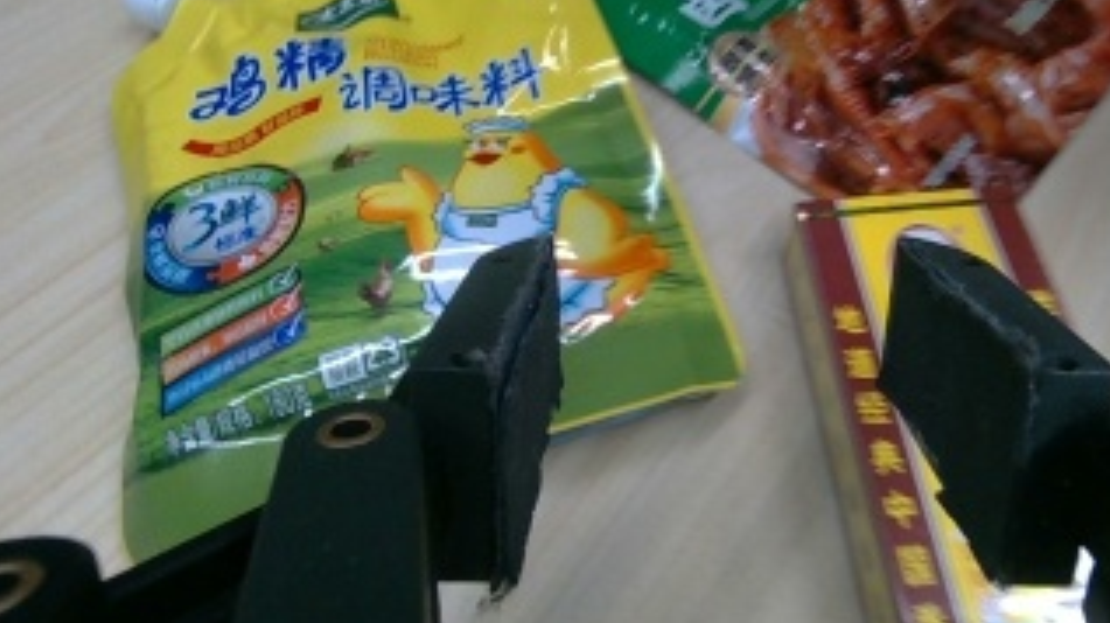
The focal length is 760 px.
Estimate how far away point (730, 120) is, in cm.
24.0
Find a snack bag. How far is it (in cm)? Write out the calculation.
Location: (376, 117)
Edge pixels: (132, 271), (643, 121)
Size in pixels = √((643 - 132)² + (271 - 121)²) = 533 px
Real size ≈ 13.6 cm
Distance = focal length · real size / size in pixels = 760 · 13.6 / 533 = 19.4 cm
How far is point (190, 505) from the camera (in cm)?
15.9
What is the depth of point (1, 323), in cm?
19.9
